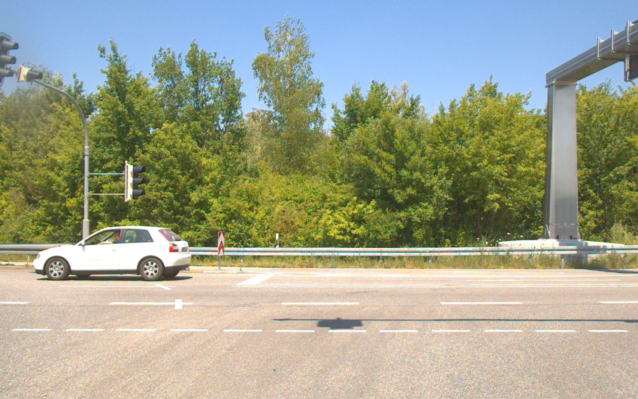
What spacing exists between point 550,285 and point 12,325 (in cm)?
1142

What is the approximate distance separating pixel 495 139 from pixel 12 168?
29.3 meters

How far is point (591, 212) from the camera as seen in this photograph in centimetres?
3063

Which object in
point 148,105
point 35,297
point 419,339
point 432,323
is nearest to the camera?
point 419,339

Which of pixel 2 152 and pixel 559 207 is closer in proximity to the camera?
pixel 559 207

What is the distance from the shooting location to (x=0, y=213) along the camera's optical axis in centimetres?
3611

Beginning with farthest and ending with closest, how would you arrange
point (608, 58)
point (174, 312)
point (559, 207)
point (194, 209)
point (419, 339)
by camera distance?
point (194, 209), point (559, 207), point (608, 58), point (174, 312), point (419, 339)

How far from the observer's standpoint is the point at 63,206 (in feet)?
102

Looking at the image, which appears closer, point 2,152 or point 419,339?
point 419,339

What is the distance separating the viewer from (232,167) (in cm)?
3014

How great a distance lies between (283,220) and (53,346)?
69.2 feet

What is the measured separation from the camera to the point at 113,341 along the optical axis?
24.4 feet

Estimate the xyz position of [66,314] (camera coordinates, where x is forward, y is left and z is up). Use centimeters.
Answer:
(990, 399, -173)

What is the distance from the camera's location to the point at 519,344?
7066 millimetres

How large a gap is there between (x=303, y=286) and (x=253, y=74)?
91.4 ft

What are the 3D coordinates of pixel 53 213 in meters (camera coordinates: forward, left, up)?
(32.00, 13.57, -0.70)

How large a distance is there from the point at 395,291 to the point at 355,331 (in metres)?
5.20

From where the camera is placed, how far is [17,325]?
8770 millimetres

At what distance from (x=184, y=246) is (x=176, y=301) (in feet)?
17.0

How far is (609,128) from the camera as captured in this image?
31228 millimetres

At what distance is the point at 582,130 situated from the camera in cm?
3207

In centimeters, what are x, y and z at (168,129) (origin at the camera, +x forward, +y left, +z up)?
(3092, 751, 330)

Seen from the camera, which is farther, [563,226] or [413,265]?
[563,226]
